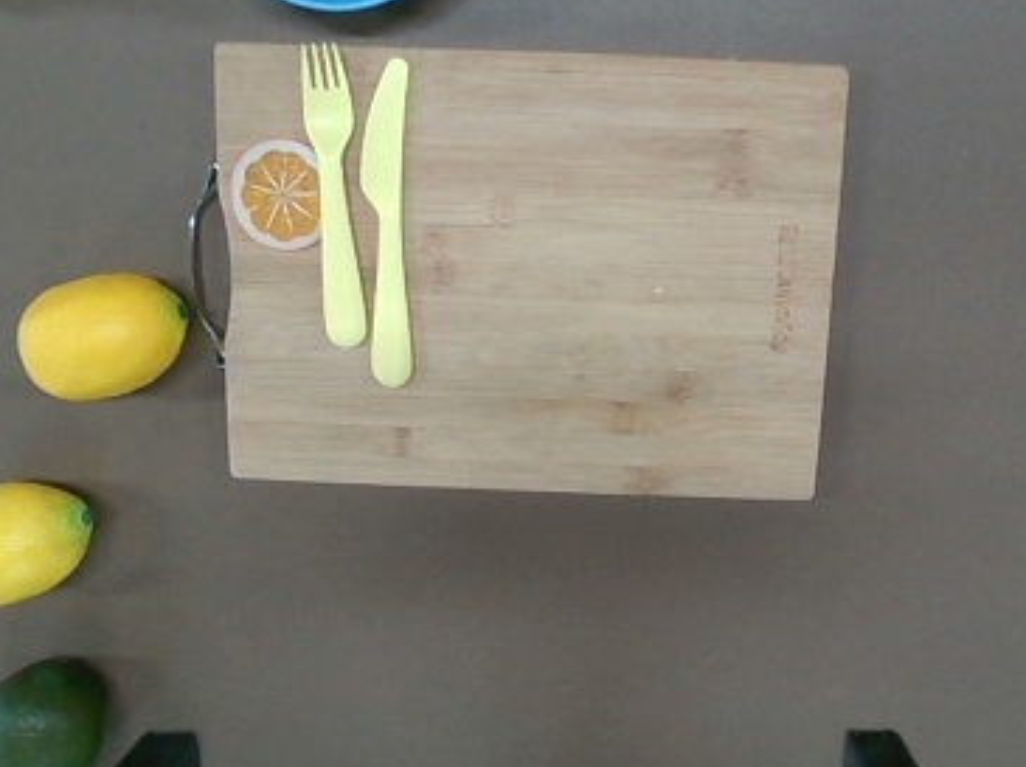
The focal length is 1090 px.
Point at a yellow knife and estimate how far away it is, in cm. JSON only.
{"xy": [380, 155], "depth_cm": 57.1}
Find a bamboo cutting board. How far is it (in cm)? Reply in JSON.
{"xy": [619, 217], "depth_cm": 58.1}
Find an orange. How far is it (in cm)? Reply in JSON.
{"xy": [276, 189], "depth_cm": 57.5}
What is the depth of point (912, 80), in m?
0.58
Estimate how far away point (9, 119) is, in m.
0.58
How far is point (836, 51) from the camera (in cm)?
57.3
